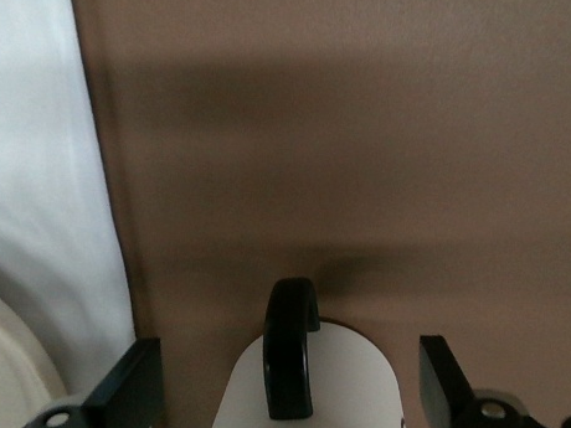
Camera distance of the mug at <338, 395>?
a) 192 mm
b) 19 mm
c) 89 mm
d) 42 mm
a
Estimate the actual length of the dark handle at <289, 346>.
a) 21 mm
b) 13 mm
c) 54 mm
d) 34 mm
c
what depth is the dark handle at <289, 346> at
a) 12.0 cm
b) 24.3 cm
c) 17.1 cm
c
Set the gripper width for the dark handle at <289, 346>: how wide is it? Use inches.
0.6 in
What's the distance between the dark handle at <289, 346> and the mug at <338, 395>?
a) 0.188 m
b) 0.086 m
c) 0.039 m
c
